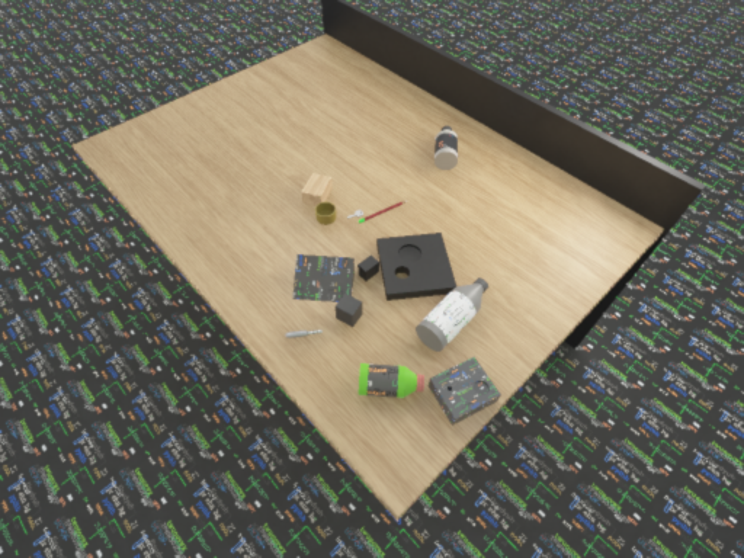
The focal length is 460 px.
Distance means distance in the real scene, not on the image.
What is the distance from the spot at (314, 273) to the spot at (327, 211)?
about 204 millimetres

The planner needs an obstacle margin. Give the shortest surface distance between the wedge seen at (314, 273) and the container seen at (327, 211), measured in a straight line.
about 127 millimetres

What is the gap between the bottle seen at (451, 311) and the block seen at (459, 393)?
about 40 millimetres

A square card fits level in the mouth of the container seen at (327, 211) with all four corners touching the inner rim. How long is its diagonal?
about 44 millimetres

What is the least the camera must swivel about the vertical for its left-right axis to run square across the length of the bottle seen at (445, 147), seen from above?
about 5°

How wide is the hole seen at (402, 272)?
about 33 millimetres

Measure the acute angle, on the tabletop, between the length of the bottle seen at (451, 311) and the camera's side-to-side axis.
about 47°

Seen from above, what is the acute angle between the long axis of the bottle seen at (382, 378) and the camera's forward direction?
about 87°

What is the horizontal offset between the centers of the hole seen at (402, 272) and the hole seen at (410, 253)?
about 55 millimetres

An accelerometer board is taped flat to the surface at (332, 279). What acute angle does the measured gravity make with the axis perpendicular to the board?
about 28°

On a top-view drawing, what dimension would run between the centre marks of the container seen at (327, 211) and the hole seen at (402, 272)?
about 249 millimetres

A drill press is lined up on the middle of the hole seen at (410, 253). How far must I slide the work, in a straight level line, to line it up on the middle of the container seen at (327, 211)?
about 230 millimetres

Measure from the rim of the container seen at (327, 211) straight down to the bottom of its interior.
about 25 millimetres

